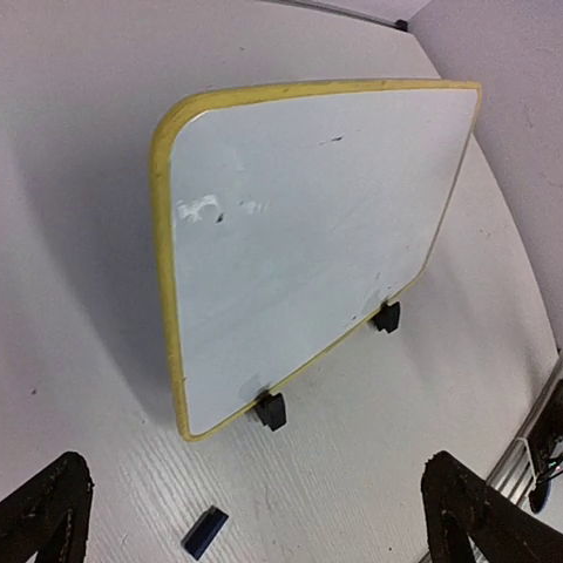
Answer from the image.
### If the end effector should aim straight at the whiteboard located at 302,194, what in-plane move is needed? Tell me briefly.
Go 1.9 cm to the right and 4.2 cm up.

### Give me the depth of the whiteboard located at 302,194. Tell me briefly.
The depth is 18.4 cm.

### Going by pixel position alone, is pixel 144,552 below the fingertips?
Yes.

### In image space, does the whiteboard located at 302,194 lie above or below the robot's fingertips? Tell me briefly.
In the image, the whiteboard located at 302,194 is above the robot's fingertips.

